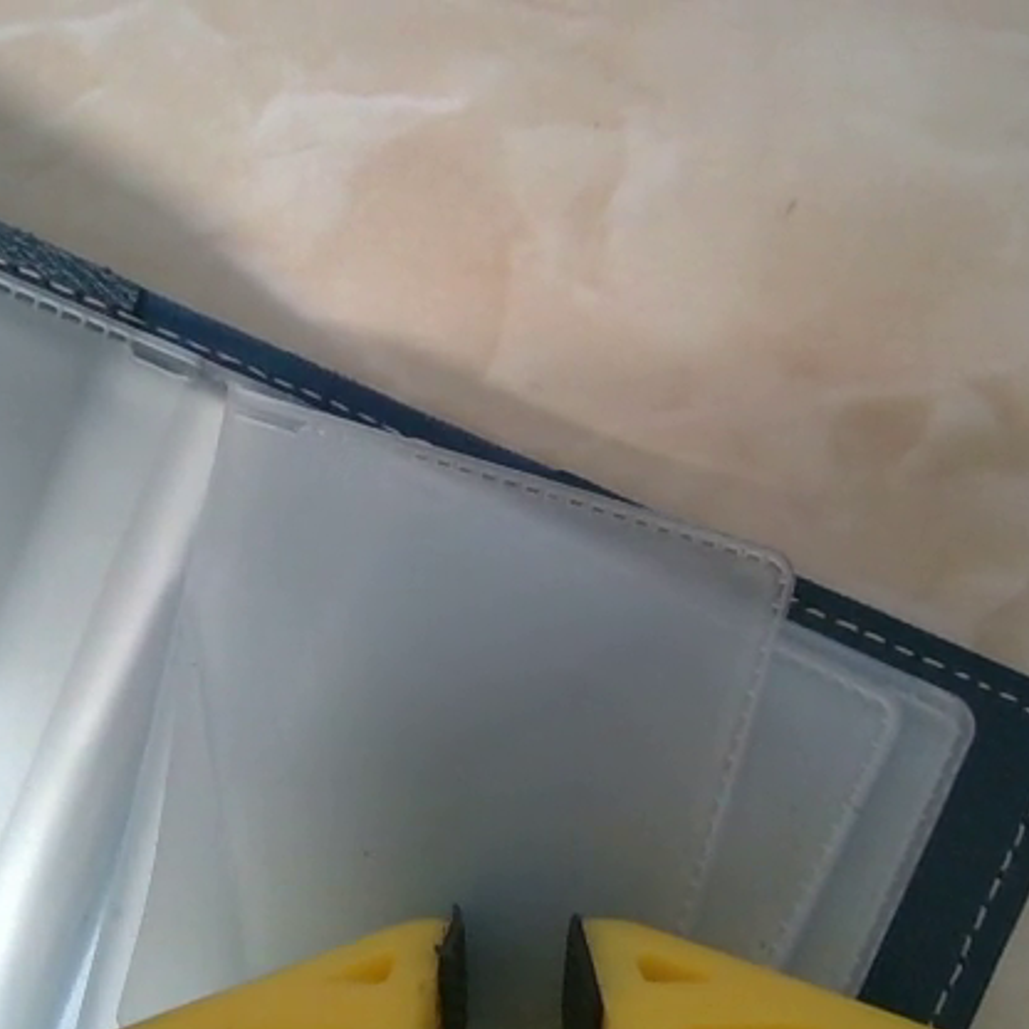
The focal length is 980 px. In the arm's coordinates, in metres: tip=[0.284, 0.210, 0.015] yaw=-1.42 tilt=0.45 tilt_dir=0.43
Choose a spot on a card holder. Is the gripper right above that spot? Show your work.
Card holder: pixel (973, 812)
Going straight down, the gripper lands at: (526, 952)
Offset right in the picture ≈ 0.044 m
Offset up in the picture ≈ 0.015 m
Picture right, in the arm's axes = (cos(yaw), sin(yaw)) = (cos(-1.42), sin(-1.42)) = (0.150, -0.989)
Picture up, in the arm's axes = (-sin(yaw), cos(yaw)) = (0.989, 0.150)
Move = offset right × picture right + offset up × picture up = 0.044 × (0.150, -0.989) + 0.015 × (0.989, 0.150) = (0.021, -0.041) m
New position = tip + move = (0.284, 0.210) + (0.021, -0.041) = (0.305, 0.169) m
Distance to move = √(0.021² + (-0.041)²) = 0.046 m
Lined up (within 0.02 m)? 0.046 ≥ 0.02, so no
